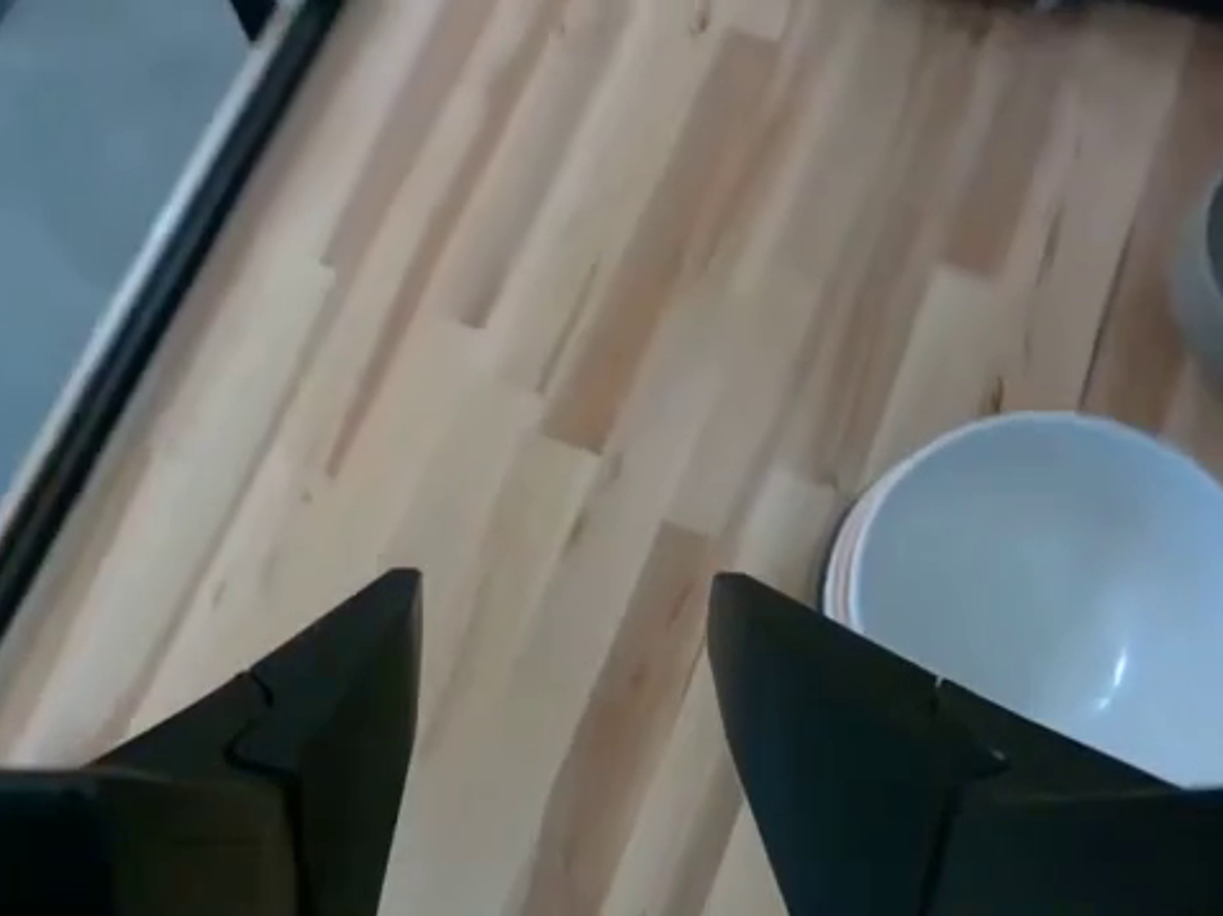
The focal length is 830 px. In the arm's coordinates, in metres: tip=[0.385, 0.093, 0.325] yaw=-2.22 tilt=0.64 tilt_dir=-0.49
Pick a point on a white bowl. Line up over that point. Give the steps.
White bowl: at (1067, 576)
Spot straight below the gripper: (609, 685)
Gap right in the picture ≈ 0.201 m
Gap up in the picture ≈ 0.042 m
Picture right, in the arm's axes = (cos(yaw), sin(yaw)) = (cos(-2.22), sin(-2.22)) = (-0.605, -0.797)
Picture up, in the arm's axes = (-sin(yaw), cos(yaw)) = (0.797, -0.605)
Move = gap right × picture right + gap up × picture up = 0.201 × (-0.605, -0.797) + 0.042 × (0.797, -0.605) = (-0.088, -0.186) m
Target = tip + move = (0.385, 0.093) + (-0.088, -0.186) = (0.297, -0.093) m
Distance to move = √((-0.088)² + (-0.186)²) = 0.206 m
Lined up before the move (within 0.02 m)? 0.206 ≥ 0.02, so no
